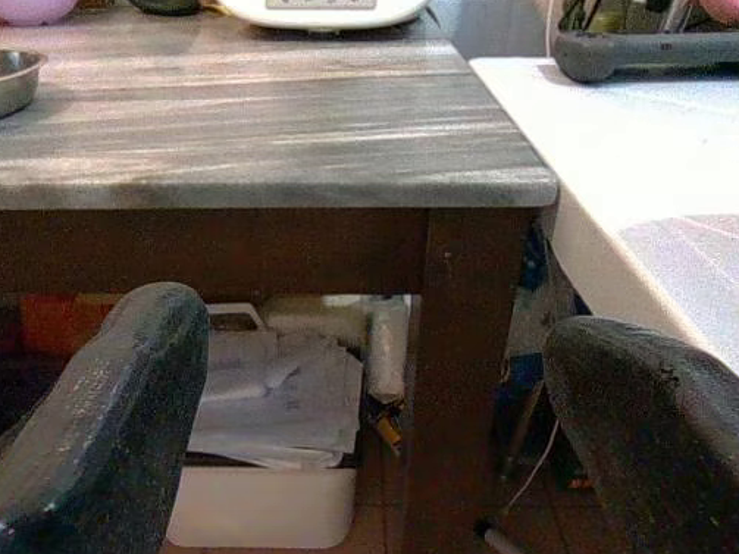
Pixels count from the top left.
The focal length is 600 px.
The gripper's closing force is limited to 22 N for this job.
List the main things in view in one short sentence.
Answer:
I can see a grey-topped table, a white surface beside it, a white bin of papers, part of a metal bowl, part of a white device and two dark gripper fingers.
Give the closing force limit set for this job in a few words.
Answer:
22 N
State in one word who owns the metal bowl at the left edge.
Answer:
Unknown
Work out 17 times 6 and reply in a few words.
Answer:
It is 102
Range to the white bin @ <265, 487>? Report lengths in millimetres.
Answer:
866 millimeters
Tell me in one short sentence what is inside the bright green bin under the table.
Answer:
The bin under the table is white, not green, and it holds papers.
